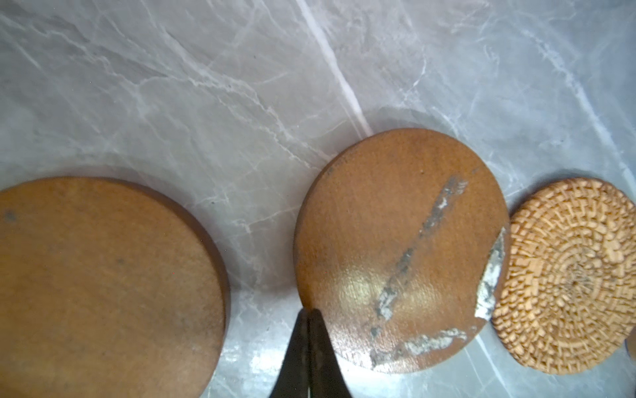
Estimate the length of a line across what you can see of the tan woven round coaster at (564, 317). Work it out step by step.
Actual size ~ 10.3 cm
Edge pixels: (564, 180), (564, 373)
Size in the image = 373 - 180 = 193 px
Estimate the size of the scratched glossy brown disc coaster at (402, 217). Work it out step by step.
Actual size ~ 10.8 cm
Edge pixels: (391, 372), (410, 129)
Size in the image = sqrt((410 - 391)**2 + (372 - 129)**2) = 244 px
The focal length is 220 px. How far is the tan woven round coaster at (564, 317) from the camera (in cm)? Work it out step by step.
Distance from the camera = focal length * actual size / size in the image = 220 * 10.3 / 193 = 11.7 cm
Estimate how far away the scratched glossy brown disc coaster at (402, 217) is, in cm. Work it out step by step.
Distance from the camera = focal length * actual size / size in the image = 220 * 10.8 / 244 = 9.7 cm
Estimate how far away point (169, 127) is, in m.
0.099
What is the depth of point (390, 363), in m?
0.107
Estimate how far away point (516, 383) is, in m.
0.130
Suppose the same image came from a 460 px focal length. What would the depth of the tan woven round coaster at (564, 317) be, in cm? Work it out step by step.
Distance from the camera = focal length * actual size / size in the image = 460 * 10.3 / 193 = 24.5 cm
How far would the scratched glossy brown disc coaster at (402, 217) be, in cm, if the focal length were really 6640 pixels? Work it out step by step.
Distance from the camera = focal length * actual size / size in the image = 6640 * 10.8 / 244 = 293.9 cm
